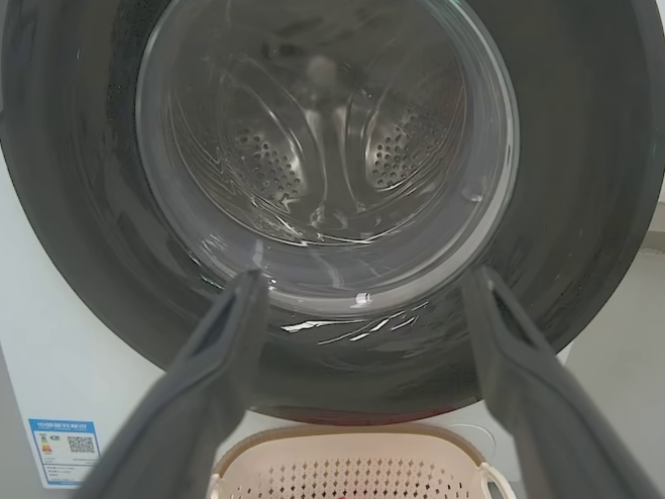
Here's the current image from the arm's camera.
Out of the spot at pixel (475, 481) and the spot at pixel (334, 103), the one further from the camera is the spot at pixel (475, 481).
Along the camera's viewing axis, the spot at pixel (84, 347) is 50.8 centimeters out.
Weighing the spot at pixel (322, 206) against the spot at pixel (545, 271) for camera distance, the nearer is the spot at pixel (545, 271).
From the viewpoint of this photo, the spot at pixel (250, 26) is 38.0 centimeters away.
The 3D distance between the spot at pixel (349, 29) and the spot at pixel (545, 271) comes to 25.1 centimeters.
